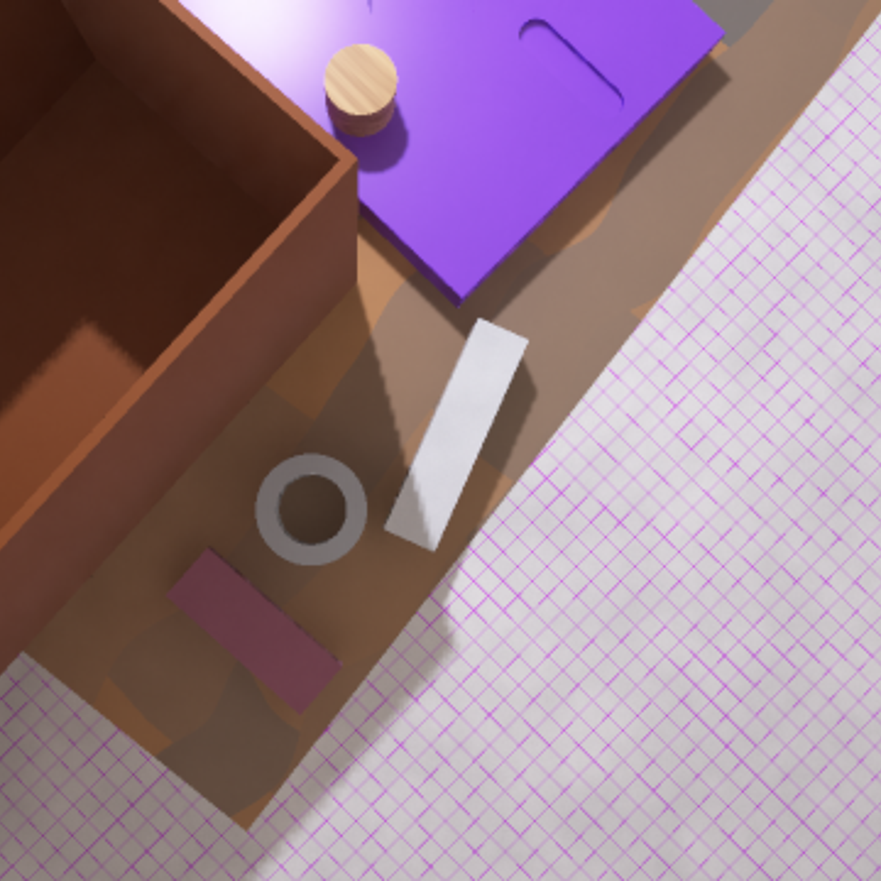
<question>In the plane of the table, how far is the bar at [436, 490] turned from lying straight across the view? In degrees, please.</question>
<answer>66°.</answer>
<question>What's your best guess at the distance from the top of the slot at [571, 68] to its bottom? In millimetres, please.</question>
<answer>4 mm.</answer>
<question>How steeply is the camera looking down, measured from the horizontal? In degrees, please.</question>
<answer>84°.</answer>
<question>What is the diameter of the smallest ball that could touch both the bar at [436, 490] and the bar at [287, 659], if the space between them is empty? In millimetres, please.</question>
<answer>59 mm.</answer>
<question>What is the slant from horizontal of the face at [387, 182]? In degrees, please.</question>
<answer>0°.</answer>
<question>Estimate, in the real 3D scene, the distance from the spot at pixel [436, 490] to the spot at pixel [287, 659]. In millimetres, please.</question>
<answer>103 mm.</answer>
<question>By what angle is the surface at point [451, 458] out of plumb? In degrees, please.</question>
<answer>90°.</answer>
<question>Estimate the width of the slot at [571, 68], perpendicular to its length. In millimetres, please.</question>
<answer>16 mm.</answer>
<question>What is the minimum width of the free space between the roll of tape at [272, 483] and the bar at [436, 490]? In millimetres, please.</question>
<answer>8 mm.</answer>
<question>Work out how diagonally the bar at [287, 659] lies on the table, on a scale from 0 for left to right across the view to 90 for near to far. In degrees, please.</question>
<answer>41°.</answer>
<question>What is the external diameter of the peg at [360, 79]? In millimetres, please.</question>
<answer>32 mm.</answer>
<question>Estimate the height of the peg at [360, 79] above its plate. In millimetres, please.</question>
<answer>24 mm.</answer>
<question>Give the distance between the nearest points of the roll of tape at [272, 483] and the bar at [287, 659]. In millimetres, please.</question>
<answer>20 mm.</answer>
